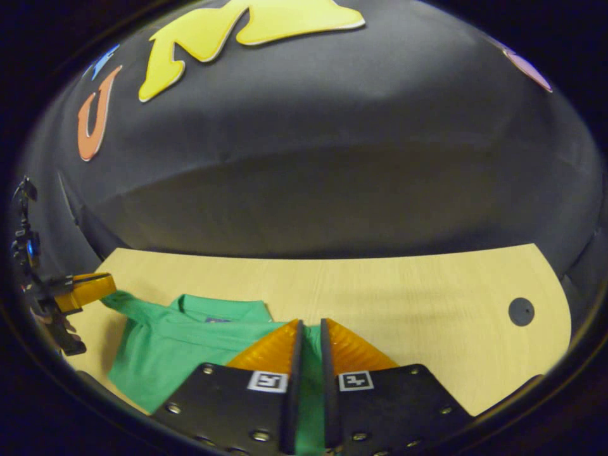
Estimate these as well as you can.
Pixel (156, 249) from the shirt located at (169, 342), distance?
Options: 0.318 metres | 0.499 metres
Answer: 0.318 metres
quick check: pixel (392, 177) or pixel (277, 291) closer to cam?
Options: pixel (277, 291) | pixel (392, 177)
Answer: pixel (392, 177)
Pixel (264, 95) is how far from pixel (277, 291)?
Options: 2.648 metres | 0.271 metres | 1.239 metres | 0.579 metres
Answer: 0.271 metres
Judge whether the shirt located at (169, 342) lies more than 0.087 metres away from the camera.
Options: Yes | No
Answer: Yes
